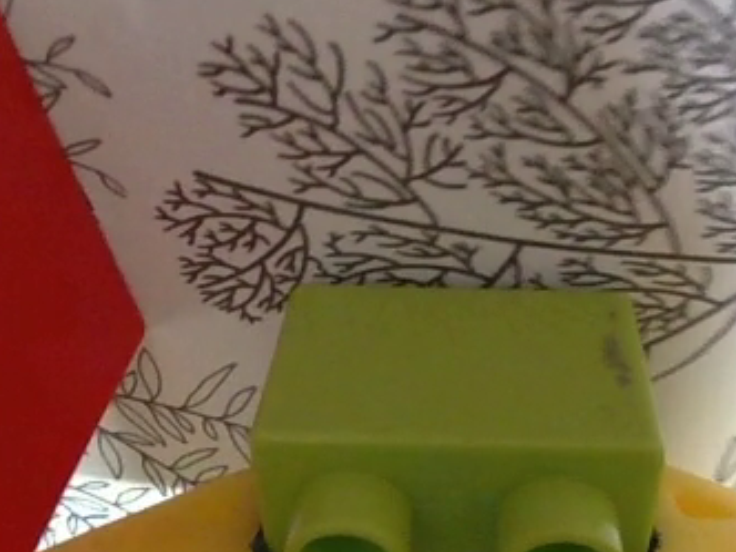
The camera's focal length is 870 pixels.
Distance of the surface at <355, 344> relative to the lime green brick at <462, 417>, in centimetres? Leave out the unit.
1.3
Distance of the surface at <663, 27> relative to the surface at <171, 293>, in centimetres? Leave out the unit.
5.2
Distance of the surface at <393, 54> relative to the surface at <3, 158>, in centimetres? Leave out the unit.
3.2
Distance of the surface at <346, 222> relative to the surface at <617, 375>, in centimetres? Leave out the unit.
2.8
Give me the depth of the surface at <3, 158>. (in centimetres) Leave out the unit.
7.0
